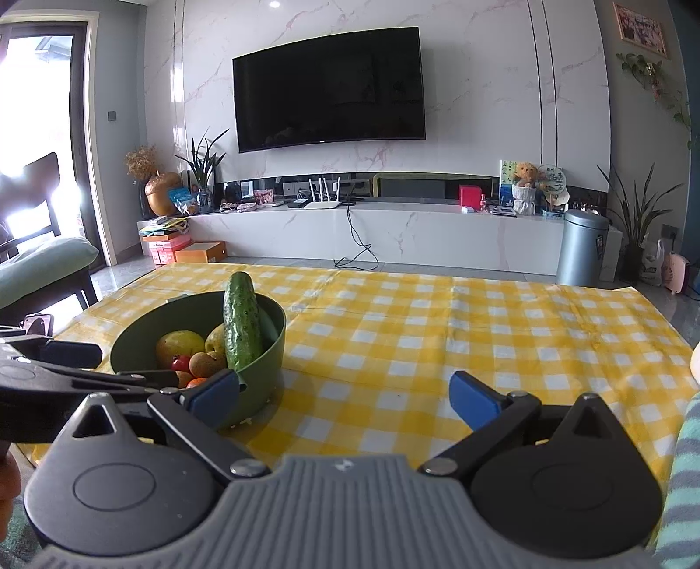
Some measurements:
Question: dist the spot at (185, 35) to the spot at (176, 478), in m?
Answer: Roughly 3.03 m.

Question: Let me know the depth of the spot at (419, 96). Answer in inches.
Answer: It's roughly 61 in from the lens.

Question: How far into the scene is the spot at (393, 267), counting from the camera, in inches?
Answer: It's about 71 in away.

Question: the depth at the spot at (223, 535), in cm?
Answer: The spot at (223, 535) sits about 4 cm away.

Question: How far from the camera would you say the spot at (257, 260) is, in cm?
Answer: The spot at (257, 260) sits about 204 cm away.

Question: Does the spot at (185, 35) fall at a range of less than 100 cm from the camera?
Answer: no

